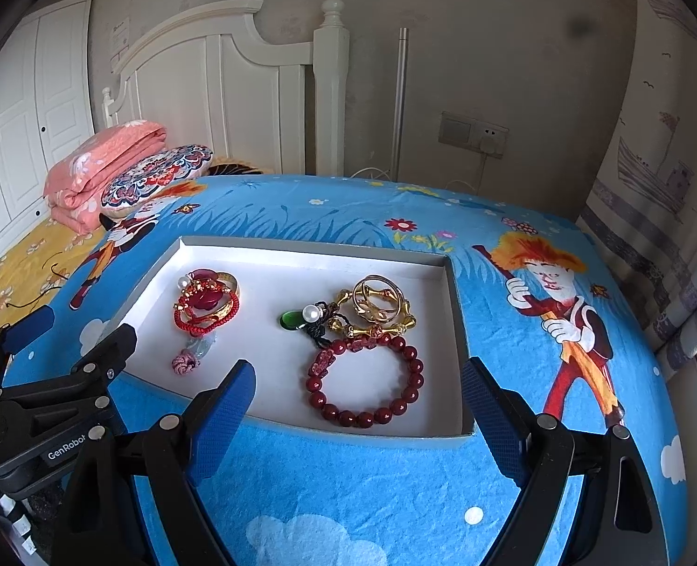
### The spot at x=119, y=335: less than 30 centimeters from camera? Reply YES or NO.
YES

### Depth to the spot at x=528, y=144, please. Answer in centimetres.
57.2

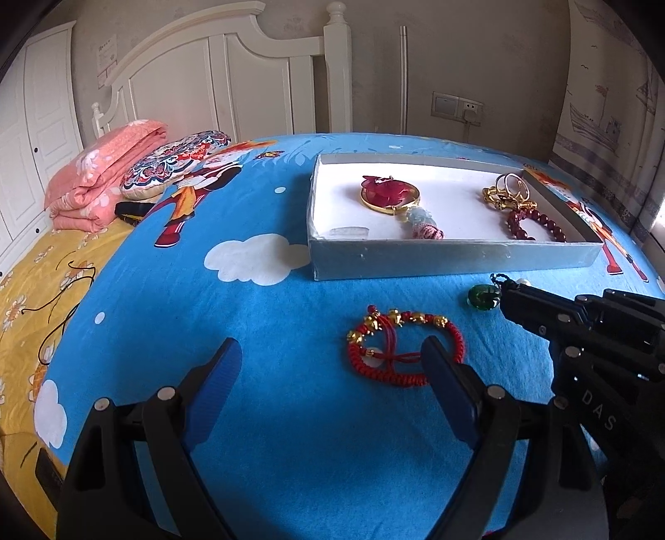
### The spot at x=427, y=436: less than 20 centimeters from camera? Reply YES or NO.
YES

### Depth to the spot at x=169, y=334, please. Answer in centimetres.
14.1

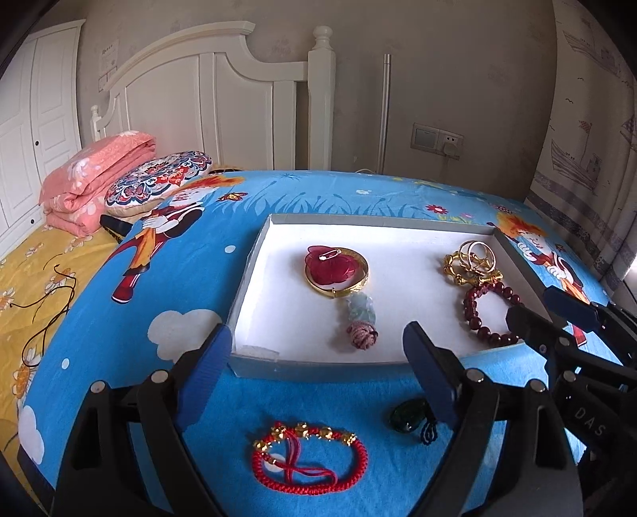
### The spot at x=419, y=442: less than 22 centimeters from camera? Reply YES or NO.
YES

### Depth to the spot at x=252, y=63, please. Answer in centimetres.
61.5

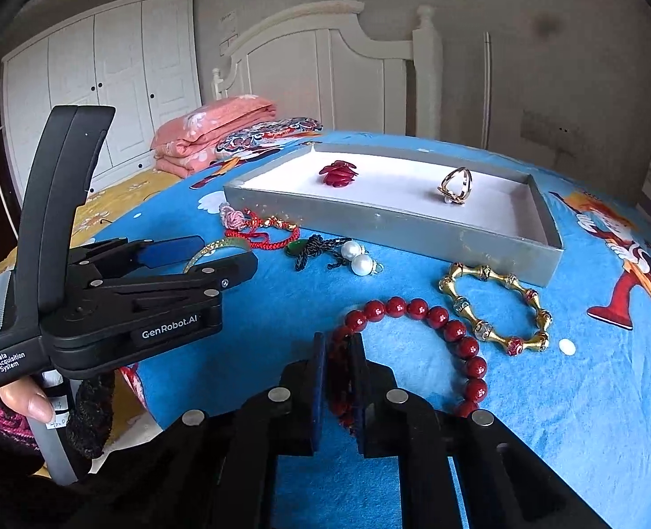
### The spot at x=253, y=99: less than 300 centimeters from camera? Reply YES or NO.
YES

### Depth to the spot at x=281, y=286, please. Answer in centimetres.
17.7

